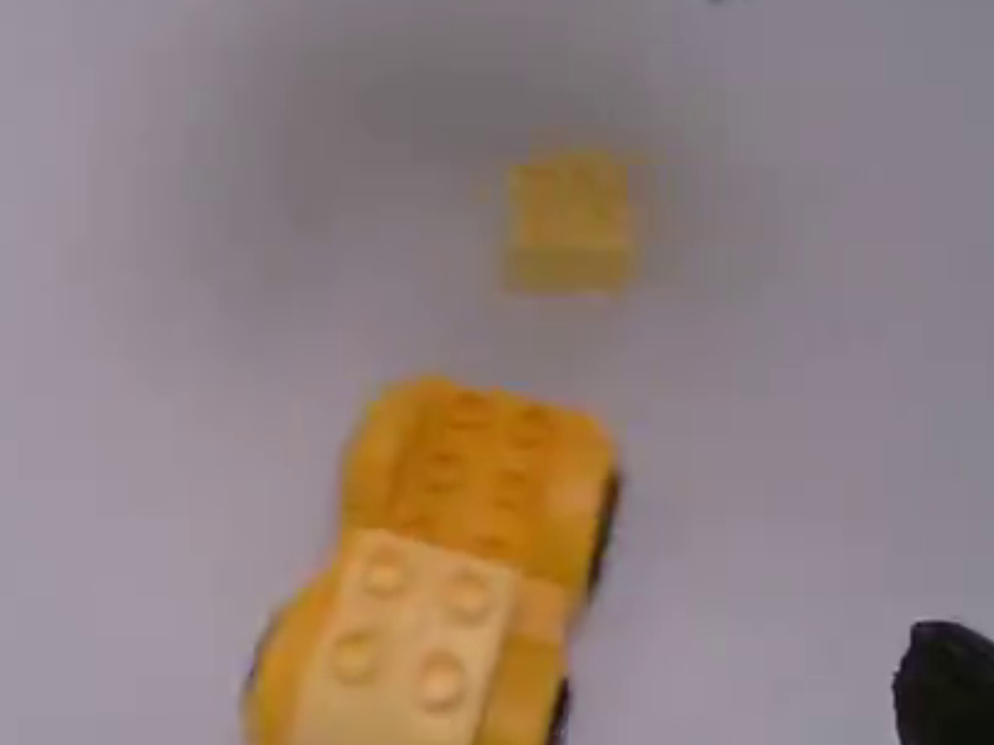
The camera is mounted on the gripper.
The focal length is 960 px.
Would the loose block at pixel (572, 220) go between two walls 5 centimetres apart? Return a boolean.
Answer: true
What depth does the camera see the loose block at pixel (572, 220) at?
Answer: ~0.258 metres
